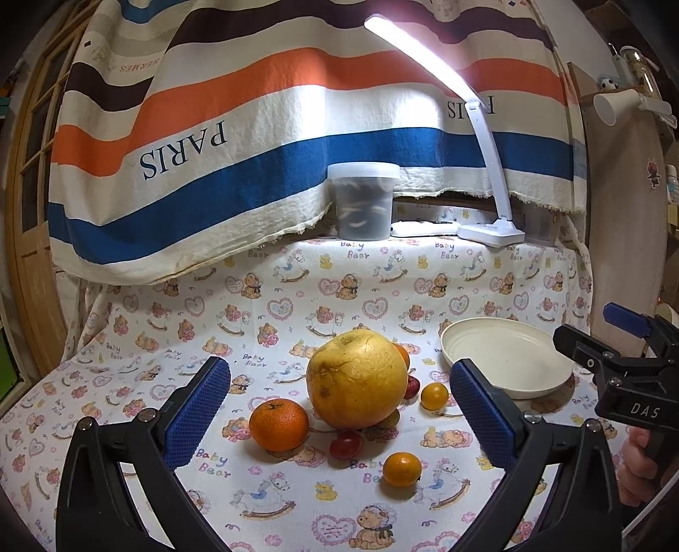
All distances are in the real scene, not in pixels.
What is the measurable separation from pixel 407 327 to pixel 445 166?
28.3cm

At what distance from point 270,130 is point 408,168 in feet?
0.685

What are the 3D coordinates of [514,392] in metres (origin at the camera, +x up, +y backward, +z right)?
(-0.108, -0.197, 0.174)

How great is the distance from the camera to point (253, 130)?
26.3 centimetres

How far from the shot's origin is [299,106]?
265 millimetres

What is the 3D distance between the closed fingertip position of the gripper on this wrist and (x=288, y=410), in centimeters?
9.6

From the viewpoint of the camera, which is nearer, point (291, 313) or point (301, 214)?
point (301, 214)

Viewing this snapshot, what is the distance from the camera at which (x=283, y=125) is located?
26.7 centimetres

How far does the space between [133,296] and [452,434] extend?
47.1 centimetres

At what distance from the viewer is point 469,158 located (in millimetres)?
394

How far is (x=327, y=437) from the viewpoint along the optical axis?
200mm

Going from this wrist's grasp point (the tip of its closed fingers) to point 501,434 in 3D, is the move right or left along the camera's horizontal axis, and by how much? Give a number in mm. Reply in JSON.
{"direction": "right", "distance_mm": 50}

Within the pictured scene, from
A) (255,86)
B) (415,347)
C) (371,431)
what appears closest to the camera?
(371,431)

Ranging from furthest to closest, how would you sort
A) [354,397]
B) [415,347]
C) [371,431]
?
1. [415,347]
2. [371,431]
3. [354,397]

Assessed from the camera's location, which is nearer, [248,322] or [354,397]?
[354,397]

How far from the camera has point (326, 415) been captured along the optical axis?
18.7 centimetres

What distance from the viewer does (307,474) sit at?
0.160 meters

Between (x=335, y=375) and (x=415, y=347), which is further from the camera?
(x=415, y=347)

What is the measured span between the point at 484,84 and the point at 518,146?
0.121m

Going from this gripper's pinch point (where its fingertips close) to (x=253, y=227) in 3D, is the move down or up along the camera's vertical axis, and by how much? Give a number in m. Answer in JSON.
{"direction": "up", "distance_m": 0.100}

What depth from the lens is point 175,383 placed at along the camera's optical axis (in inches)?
10.00

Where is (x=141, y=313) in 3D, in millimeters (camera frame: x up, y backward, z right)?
(-48, -329, -315)

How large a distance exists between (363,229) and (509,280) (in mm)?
255

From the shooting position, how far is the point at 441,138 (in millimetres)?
349

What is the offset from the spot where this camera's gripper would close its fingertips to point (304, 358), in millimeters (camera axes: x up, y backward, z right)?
(-63, -200, -44)

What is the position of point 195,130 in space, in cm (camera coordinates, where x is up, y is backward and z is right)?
(19.3, -25.2, -18.0)

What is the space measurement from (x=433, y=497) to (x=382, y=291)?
0.865 feet
